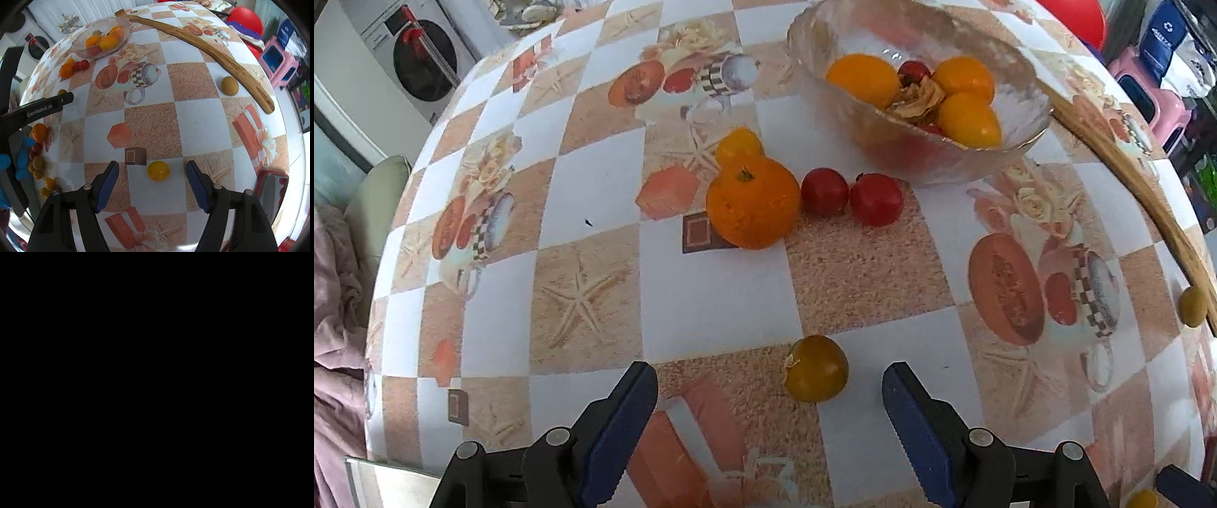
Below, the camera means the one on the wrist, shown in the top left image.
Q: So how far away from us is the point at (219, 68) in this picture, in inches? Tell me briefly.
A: The point at (219, 68) sits 5.7 inches from the camera.
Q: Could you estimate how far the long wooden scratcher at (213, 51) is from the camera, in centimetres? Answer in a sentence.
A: The long wooden scratcher at (213, 51) is at a depth of 14.1 centimetres.
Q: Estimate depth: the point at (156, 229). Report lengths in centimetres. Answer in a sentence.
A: The camera sees the point at (156, 229) at a depth of 10.8 centimetres.
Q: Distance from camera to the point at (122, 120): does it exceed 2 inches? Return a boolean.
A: True
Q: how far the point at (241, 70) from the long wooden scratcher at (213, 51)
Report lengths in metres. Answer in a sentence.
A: A straight line from the point at (241, 70) to the long wooden scratcher at (213, 51) would be 0.055 metres long.
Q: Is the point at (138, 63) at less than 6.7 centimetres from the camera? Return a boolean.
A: False
